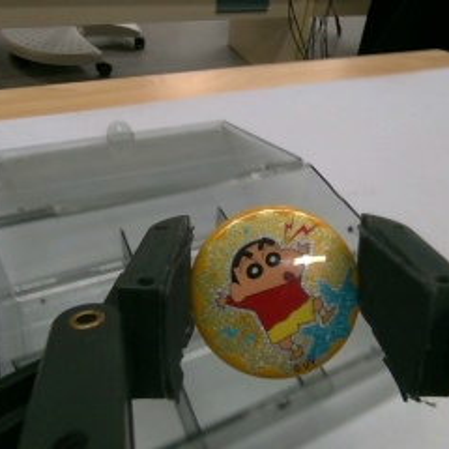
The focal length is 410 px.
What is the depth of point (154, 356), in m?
0.07
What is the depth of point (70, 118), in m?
0.34
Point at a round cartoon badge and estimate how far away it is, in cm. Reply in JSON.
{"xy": [274, 268], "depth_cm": 9.1}
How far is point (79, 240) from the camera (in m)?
0.22
